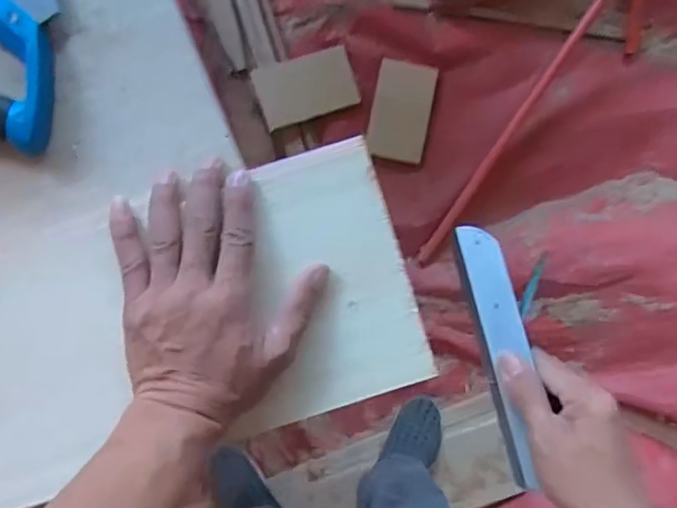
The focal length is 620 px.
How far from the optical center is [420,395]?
1.243 metres

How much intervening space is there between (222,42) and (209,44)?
23 millimetres

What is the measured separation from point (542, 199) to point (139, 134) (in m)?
0.900

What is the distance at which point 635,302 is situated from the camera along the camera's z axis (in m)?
1.212

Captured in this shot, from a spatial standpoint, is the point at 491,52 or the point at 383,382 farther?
the point at 491,52

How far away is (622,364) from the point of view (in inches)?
49.17

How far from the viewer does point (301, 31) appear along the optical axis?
3.920ft

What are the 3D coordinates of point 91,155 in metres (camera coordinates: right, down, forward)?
(-0.184, -0.074, 0.478)

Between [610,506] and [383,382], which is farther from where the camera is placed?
[383,382]

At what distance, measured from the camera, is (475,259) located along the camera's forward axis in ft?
1.617

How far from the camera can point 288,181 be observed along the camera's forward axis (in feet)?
1.482

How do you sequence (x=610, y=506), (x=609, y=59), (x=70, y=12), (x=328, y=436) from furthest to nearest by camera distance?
(x=328, y=436) → (x=609, y=59) → (x=70, y=12) → (x=610, y=506)

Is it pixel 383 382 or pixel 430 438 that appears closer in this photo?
pixel 383 382

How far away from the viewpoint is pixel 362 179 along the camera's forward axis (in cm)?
45.4

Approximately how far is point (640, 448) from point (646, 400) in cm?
10.4

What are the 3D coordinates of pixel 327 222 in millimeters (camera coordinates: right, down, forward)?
(-8, -23, 457)

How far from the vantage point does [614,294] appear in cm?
121.7

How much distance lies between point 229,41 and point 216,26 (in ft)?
0.128

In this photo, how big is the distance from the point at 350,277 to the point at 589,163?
0.892 meters

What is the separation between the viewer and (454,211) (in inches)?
47.17

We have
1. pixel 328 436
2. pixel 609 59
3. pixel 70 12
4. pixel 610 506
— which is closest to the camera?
pixel 610 506

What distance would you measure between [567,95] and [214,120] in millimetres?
858

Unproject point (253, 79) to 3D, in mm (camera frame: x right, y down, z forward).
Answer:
(-161, -332, 1192)
